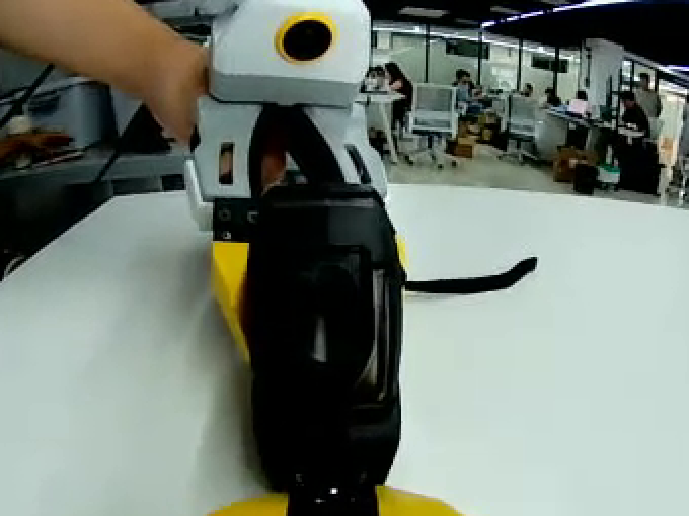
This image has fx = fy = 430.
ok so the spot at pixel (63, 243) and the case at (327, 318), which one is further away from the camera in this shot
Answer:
Between the spot at pixel (63, 243) and the case at (327, 318), the greater distance from the camera belongs to the spot at pixel (63, 243).
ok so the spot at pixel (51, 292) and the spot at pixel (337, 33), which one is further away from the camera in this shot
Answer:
Between the spot at pixel (51, 292) and the spot at pixel (337, 33), the greater distance from the camera belongs to the spot at pixel (51, 292).
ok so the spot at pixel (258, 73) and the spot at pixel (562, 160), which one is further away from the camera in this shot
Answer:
Between the spot at pixel (258, 73) and the spot at pixel (562, 160), the greater distance from the camera belongs to the spot at pixel (562, 160).
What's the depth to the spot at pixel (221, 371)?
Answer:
The z-distance from the camera to the spot at pixel (221, 371) is 18.1 centimetres.
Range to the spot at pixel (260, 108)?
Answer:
Judging by eye, the spot at pixel (260, 108) is 20.5 centimetres from the camera.
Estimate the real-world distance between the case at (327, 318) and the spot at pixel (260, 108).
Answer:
The case at (327, 318) and the spot at pixel (260, 108) sit about 13.8 centimetres from each other.
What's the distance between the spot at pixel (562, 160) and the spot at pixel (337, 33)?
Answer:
The spot at pixel (337, 33) lies at a distance from the spot at pixel (562, 160) of about 442.2 centimetres.
